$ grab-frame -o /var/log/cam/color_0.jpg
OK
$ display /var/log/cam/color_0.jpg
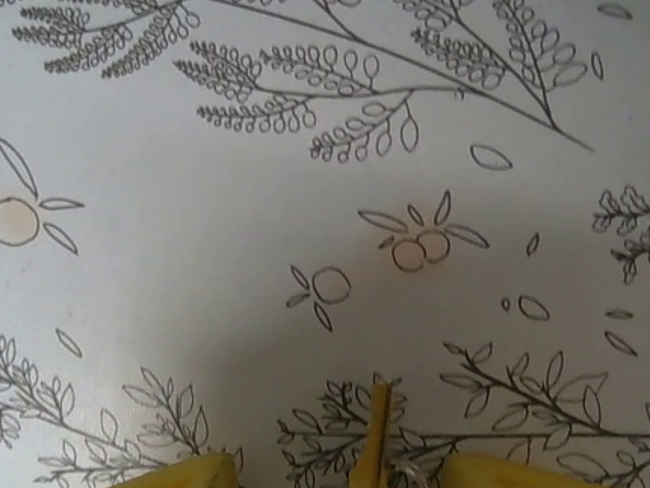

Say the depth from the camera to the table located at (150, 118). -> I'd estimate 9.2 centimeters.
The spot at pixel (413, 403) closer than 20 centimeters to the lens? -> yes
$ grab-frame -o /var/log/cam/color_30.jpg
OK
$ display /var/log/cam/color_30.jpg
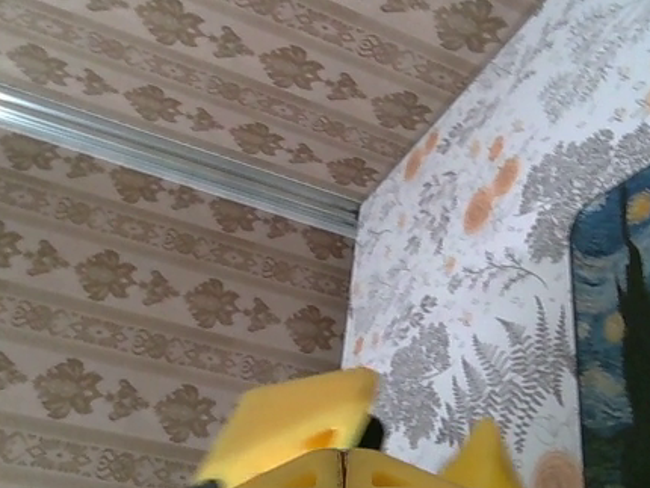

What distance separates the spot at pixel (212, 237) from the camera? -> 80.6 centimeters from the camera.
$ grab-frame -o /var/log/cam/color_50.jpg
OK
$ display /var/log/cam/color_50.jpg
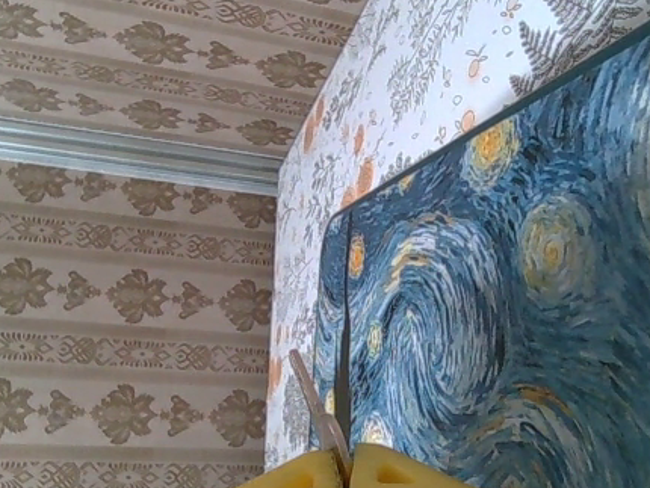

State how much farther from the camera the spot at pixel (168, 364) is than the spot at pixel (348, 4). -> 21.2 centimeters.
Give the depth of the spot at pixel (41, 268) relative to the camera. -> The camera is 71.8 centimeters from the spot at pixel (41, 268).
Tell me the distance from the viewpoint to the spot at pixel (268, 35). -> It's roughly 56.2 centimeters from the lens.
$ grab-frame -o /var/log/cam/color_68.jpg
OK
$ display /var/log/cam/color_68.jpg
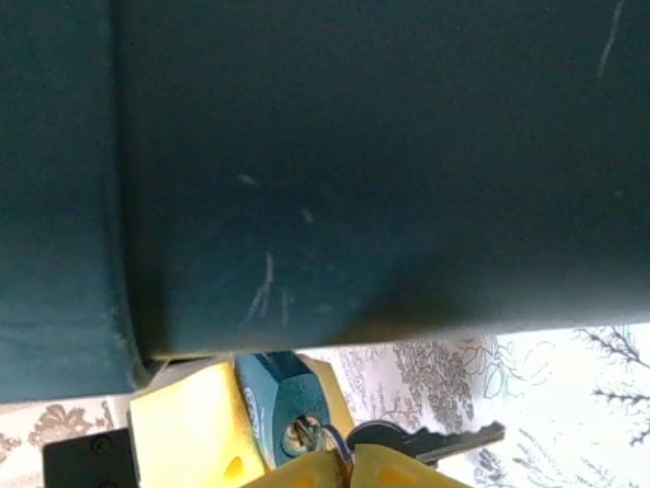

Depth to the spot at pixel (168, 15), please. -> Close to 4.9 centimeters.
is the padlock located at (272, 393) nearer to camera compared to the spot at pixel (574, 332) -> yes
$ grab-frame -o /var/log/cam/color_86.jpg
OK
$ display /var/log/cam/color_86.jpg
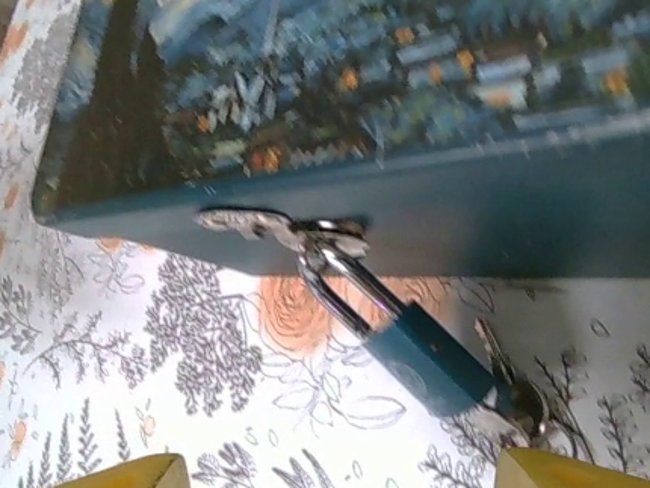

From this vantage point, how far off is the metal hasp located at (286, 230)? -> Its depth is about 10.8 centimeters.
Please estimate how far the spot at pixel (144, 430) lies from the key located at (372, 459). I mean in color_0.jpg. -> They're about 3.7 centimeters apart.
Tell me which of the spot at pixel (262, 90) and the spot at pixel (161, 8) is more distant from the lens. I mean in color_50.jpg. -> The more distant is the spot at pixel (262, 90).
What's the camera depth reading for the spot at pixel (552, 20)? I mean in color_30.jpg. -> Roughly 47.2 centimeters from the viewpoint.
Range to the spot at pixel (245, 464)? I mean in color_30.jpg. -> Roughly 11.3 centimeters from the viewpoint.
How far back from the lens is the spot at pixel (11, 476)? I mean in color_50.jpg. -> Approximately 64.9 centimeters.
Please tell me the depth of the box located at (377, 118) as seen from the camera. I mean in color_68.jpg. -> About 5.3 centimeters from the camera.
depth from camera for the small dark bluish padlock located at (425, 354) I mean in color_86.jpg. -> Its depth is about 11.3 centimeters.
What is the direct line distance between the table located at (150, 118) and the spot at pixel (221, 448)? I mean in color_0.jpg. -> It's about 5.3 centimeters.
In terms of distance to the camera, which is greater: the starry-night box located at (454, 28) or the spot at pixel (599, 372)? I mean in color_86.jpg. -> That would be the spot at pixel (599, 372).
